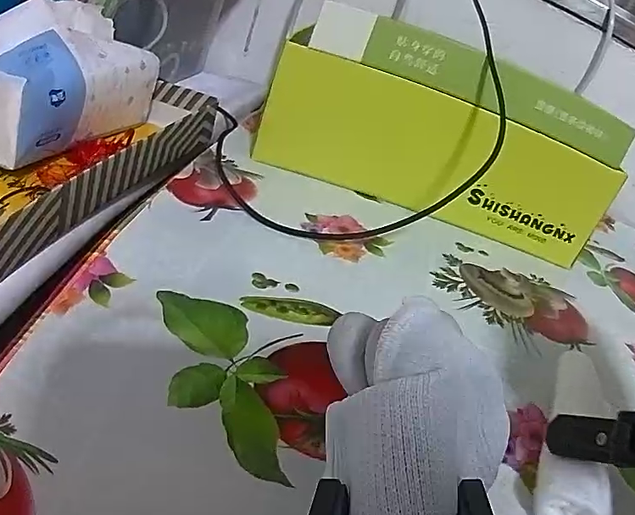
true distance the pale sock at (407, 448) to the point at (173, 411) = 11 centimeters.
larger camera distance the pale sock at (407, 448) or the point at (173, 411) = The point at (173, 411).
far object the point at (117, 215) vs the point at (155, 482) = The point at (117, 215).
camera-to-point at (398, 150) distance = 34 centimeters.
the point at (437, 433) depth from viewpoint = 10 centimeters.
